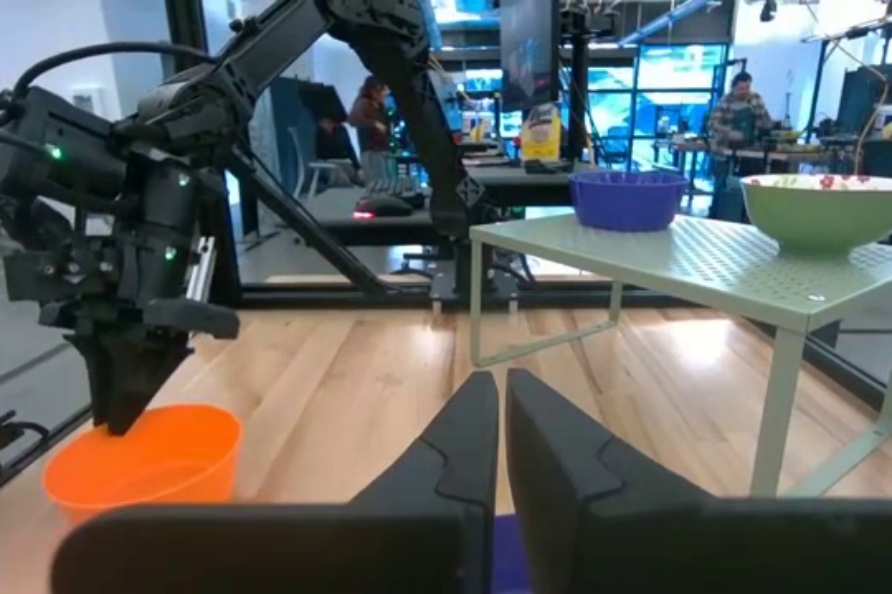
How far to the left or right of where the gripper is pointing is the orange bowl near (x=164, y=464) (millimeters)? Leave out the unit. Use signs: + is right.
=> -230
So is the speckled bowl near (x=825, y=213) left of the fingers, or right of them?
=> right
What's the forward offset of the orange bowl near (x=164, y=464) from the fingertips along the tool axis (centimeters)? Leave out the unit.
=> 23.9
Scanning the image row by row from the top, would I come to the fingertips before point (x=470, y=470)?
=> yes
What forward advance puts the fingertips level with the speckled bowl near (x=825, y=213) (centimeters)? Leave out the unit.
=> 27.5
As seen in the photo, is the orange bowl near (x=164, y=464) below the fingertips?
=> yes
